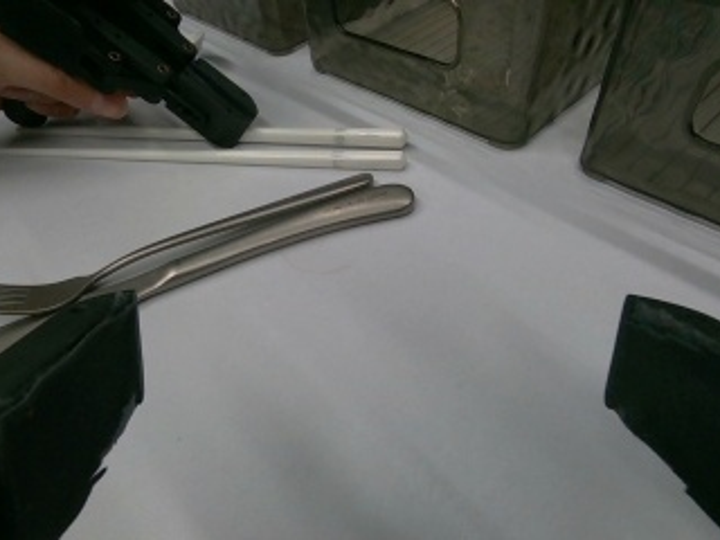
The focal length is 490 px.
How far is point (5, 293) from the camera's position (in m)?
0.198

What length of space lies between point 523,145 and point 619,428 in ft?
0.440

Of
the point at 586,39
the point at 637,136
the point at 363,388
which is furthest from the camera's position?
the point at 586,39

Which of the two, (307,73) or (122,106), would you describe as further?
(307,73)

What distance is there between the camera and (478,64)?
21.7 cm

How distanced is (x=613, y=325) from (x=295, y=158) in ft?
0.517

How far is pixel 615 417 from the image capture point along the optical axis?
14.7 centimetres

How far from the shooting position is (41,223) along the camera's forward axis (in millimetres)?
237

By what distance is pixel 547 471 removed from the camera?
139 millimetres

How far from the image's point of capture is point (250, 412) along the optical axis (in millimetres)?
159

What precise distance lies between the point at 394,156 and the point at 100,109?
154 millimetres

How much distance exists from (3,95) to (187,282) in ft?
0.524

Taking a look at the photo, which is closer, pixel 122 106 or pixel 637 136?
pixel 637 136

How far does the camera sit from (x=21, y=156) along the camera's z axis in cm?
28.3

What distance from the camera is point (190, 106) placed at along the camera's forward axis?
0.240 metres

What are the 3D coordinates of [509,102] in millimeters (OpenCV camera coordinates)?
(65, -74, 219)

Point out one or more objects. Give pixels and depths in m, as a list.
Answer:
- fork (16,293): 0.198 m

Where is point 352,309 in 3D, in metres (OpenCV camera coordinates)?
(-0.003, 0.015, 0.182)
